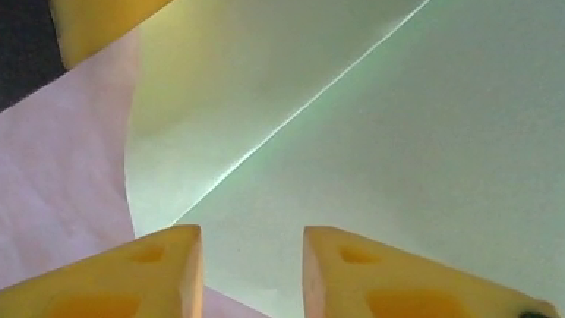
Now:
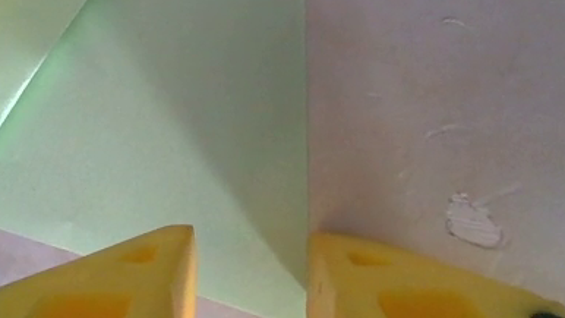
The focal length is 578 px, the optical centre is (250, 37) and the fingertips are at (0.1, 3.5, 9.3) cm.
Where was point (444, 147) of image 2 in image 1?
out of view
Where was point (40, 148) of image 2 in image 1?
[256, 214]
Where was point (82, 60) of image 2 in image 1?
[315, 139]
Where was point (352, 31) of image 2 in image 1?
out of view
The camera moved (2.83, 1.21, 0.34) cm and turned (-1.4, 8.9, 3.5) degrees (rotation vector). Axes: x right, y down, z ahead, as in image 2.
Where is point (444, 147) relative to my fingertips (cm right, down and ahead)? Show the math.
Same point in image 1: out of view, so can't triangulate
Depth by eye ≈ 7.9 cm
Right of the camera = (x − centre x) × depth / focal length = (444 − 250) × 7.9 / 578 = 2.7 cm
Down from the camera = (y − centre y) × depth / focal length = (147 − 37) × 7.9 / 578 = 1.5 cm
From the fingertips = (right, down, depth) − fingertips = (2.7, 1.5, 7.9) − (0.1, 3.5, 9.3) = (2.6, -2.0, -1.4) cm
Would the fingertips close on that exact spot? no
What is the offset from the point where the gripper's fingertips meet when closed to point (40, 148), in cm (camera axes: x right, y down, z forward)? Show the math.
Same point in image 1: (256, 214)
Lens distortion: small
Without the rotation = (256, 214) rotated by (1.4, -8.9, -3.5) degrees = (176, 202)
Shift in x = 176 − 40 = 136 px
Pixels from centre = 176 − 250 = -74 px
Depth = (focal length × move right − pixels from centre × move ahead) / shift = (578 × 2.83 − (-74) × 0.34) / 136 = (1635.74 − (-25.16)) / 136 = 1660.9 / 136 = 12.2 cm
Right of the camera = (x − centre x) × depth / focal length = (40 − 250) × 12.2 / 578 = -4.4 cm
Down from the camera = (y − centre y) × depth / focal length = (148 − 37) × 12.2 / 578 = 2.3 cm
From the fingertips = (right, down, depth) − fingertips = (-4.4, 2.3, 12.2) − (0.1, 3.5, 9.3) = (-4.5, -1.2, 2.9) cm
Would the fingertips close on that exact spot? no
